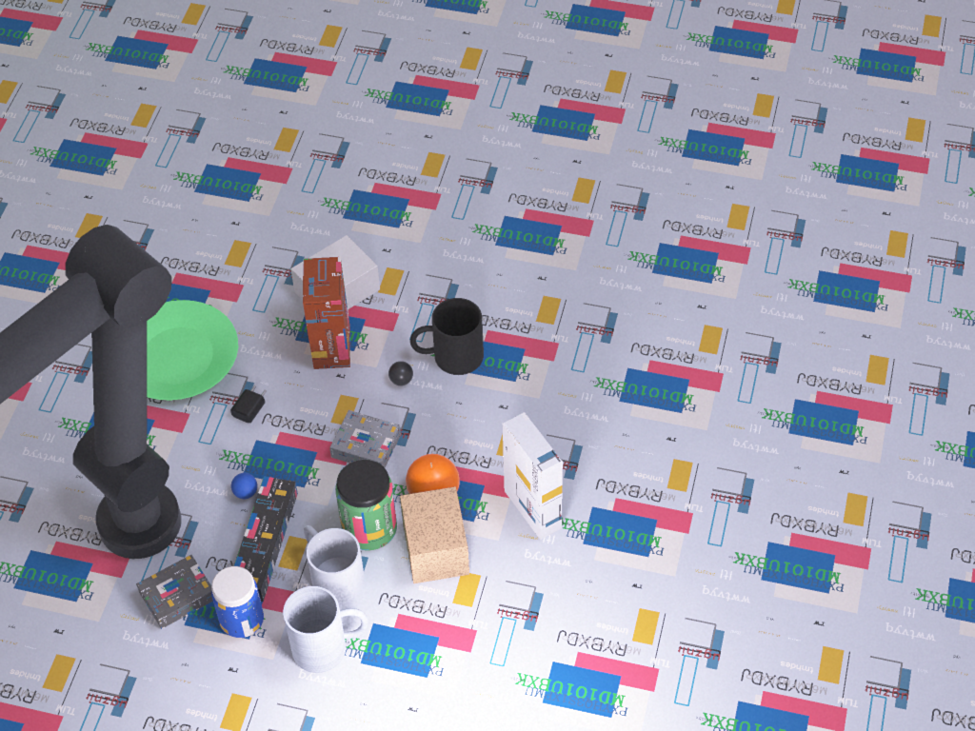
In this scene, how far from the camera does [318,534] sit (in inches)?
105.90

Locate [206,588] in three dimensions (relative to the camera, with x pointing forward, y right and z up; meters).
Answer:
(2.703, -0.407, -0.323)

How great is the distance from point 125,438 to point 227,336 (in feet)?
1.449

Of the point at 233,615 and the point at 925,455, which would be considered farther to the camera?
the point at 925,455

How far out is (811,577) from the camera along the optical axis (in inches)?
107.15

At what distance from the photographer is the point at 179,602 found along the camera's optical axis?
2690mm

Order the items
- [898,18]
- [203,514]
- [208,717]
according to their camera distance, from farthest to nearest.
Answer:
[898,18], [203,514], [208,717]

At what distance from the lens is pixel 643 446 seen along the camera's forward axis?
9.396 ft

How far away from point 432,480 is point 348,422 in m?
0.195

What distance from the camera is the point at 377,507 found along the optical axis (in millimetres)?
2677

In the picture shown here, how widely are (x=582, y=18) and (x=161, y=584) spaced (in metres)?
1.358

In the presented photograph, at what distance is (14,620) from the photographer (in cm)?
271.0

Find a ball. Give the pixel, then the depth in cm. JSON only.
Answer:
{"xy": [401, 373], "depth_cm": 291.4}

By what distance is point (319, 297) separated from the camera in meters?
2.835

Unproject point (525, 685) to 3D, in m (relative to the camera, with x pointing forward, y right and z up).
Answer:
(2.629, 0.053, -0.450)

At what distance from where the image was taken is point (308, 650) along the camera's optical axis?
2.595 m

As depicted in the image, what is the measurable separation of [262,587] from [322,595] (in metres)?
0.126

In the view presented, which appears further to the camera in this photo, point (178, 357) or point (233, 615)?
point (178, 357)

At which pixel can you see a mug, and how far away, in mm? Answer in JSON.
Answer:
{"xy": [318, 628], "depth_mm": 2686}
